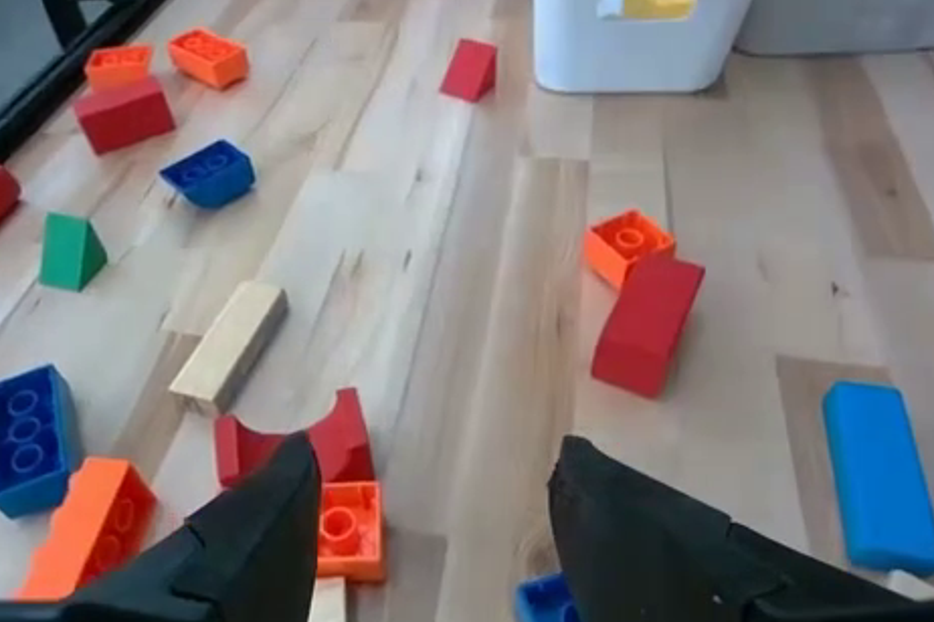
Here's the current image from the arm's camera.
Question: If a grayscale depth render shows close things white and distant things black, which would be blacker, the blue block at (x=884, y=503) or the blue brick at (x=211, y=174)?
1. the blue brick
2. the blue block
Answer: 1.

Question: Imagine looking back at the camera from the far side of the scene. Would the blue block at (x=884, y=503) be on your right or left compared to the blue brick at (x=211, y=174)?
1. right
2. left
Answer: 2.

Question: Scanning the image column by column from left to right, which do you reach first, the blue brick at (x=211, y=174) or the small orange block at (x=629, y=239)?
1. the blue brick
2. the small orange block
Answer: 1.

Question: To grab the blue block at (x=884, y=503), should the operator jog the gripper to the right or left, as seen in the camera image?
1. left
2. right
Answer: 2.

Question: Sweeping upward from the bottom border of the picture, would the small orange block at (x=629, y=239) be reached after the blue block at (x=884, y=503)?
1. yes
2. no
Answer: 1.

Question: As a diptych made by cutting this image in two, which panel shows the small orange block at (x=629, y=239), left or right?
1. right
2. left
Answer: 1.

